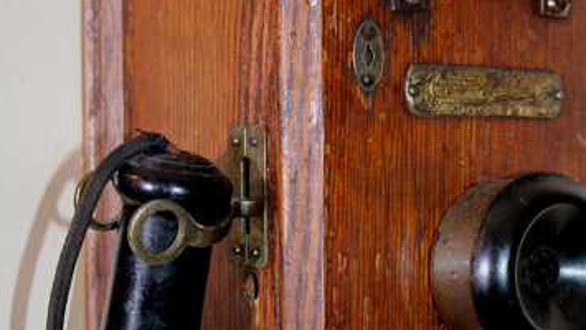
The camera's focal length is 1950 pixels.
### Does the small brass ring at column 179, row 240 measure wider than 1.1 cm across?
yes

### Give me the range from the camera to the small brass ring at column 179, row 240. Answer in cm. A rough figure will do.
approx. 68 cm

